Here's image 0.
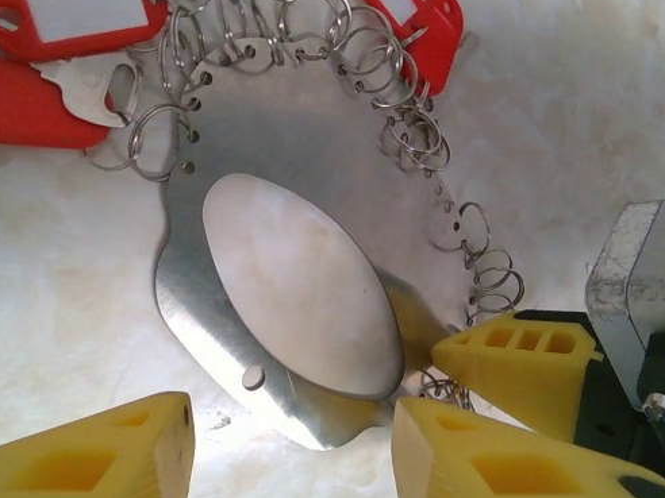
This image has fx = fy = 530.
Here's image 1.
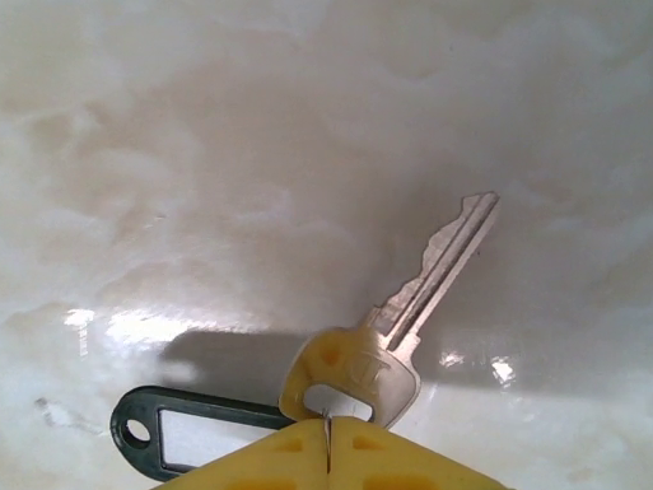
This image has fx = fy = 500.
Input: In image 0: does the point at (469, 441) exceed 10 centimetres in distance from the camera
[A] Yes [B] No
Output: [B]
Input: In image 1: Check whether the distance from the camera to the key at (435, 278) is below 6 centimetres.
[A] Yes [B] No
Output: [B]
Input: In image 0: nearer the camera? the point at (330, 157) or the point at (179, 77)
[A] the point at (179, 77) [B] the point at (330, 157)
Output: [A]
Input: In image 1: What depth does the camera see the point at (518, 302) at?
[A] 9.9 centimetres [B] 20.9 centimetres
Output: [A]
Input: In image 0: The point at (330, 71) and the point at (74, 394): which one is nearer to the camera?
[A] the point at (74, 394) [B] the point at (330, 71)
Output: [A]
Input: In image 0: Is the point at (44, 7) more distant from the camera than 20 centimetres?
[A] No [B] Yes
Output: [A]
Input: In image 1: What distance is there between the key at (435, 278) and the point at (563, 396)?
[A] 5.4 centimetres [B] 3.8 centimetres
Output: [B]
